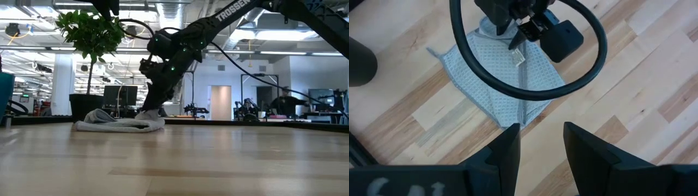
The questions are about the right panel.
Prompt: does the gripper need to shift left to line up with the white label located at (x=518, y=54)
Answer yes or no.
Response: Yes

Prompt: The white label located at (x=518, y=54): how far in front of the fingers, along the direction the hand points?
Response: Roughly 0.251m

